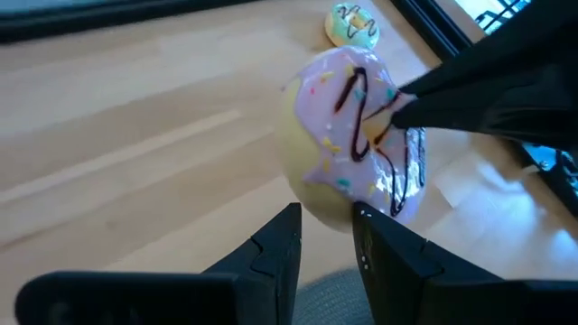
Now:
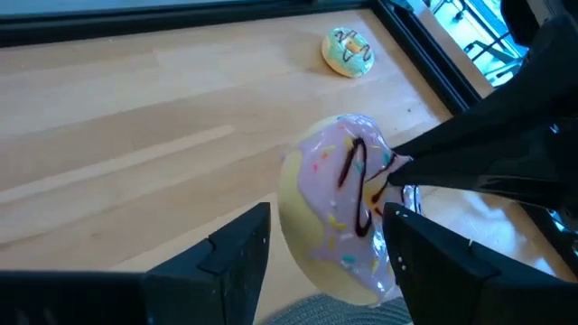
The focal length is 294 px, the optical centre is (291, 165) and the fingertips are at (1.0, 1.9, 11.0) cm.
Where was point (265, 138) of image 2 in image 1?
[271, 121]
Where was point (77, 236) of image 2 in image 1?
[93, 225]
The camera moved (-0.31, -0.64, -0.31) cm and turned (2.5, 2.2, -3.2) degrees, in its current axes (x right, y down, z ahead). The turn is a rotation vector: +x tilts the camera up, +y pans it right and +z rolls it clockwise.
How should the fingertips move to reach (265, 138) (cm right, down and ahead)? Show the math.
Same point in image 1: (271, 121)
Lens distortion: small
With the camera's turn undone = (271, 121) rotated by (-2.5, -2.2, 3.2) degrees = (262, 133)
Disparity in y = 133 - 138 = -5 px, too small to triangulate
Depth by eye ≈ 34.8 cm
Right of the camera = (x - centre x) · depth / focal length = (265 - 291) · 34.8 / 294 = -3.1 cm
Down from the camera = (y - centre y) · depth / focal length = (138 - 165) · 34.8 / 294 = -3.2 cm
Offset = (right, down, depth) - fingertips = (-3.1, -3.2, 34.8) - (1.0, 1.9, 11.0) = (-4.1, -5.1, 23.8) cm
Between the fingers? no
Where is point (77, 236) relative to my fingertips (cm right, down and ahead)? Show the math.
Same point in image 1: (93, 225)
Lens distortion: small
With the camera's turn undone = (93, 225) rotated by (-2.5, -2.2, 3.2) degrees = (71, 228)
Disparity in y = 228 - 236 = -8 px, too small to triangulate
Depth by eye ≈ 23.8 cm
Right of the camera ≈ -17.6 cm
Down from the camera ≈ 5.8 cm
Offset = (right, down, depth) - fingertips = (-17.6, 5.8, 23.8) - (1.0, 1.9, 11.0) = (-18.6, 3.9, 12.8) cm
Between the fingers? no
